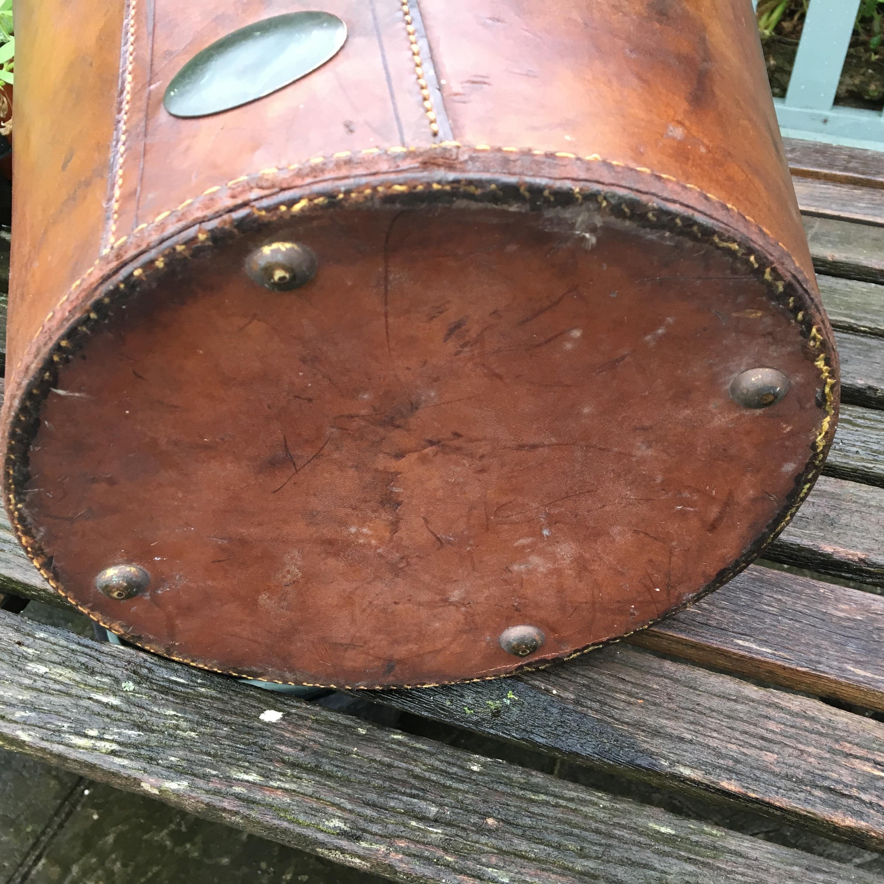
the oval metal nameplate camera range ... 40 centimeters
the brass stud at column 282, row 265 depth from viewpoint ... 39 centimeters
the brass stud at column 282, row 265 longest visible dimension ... 2 centimeters
